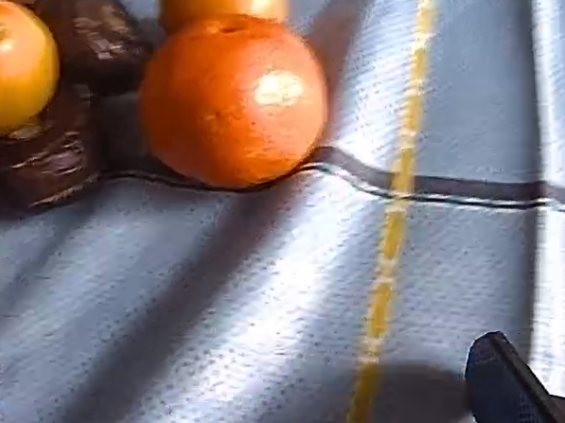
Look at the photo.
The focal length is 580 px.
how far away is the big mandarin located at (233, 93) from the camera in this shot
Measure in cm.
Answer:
13.2
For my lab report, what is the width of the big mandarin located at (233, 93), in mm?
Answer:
46
